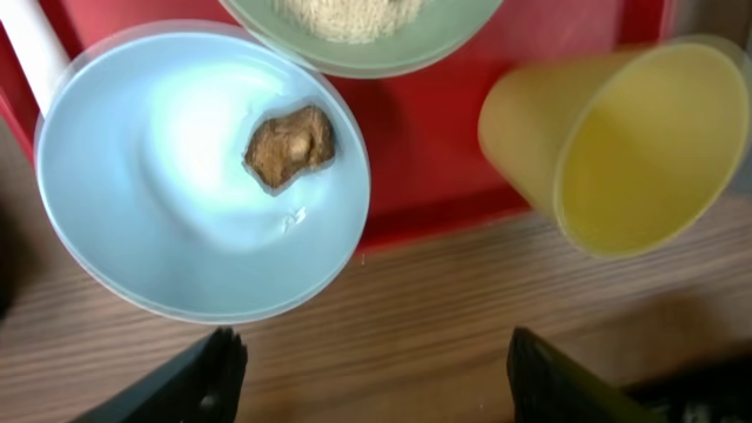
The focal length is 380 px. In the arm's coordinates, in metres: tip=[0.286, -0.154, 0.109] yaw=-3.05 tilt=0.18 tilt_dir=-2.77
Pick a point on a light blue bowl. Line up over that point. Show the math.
Light blue bowl: at (215, 252)
Going straight down, the gripper lands at: (344, 220)
Error right in the picture ≈ -0.064 m
Error up in the picture ≈ -0.028 m
Picture right, in the arm's axes = (cos(yaw), sin(yaw)) = (cos(-3.05), sin(-3.05)) = (-0.996, -0.091)
Picture up, in the arm's axes = (-sin(yaw), cos(yaw)) = (0.091, -0.996)
Move = error right × picture right + error up × picture up = -0.064 × (-0.996, -0.091) + (-0.028) × (0.091, -0.996) = (0.061, 0.034) m
Goal = tip + move = (0.286, -0.154) + (0.061, 0.034) = (0.347, -0.120) m
Distance to move = √(0.061² + 0.034²) = 0.070 m
Already lined up (within 0.02 m)? 0.070 ≥ 0.02, so no
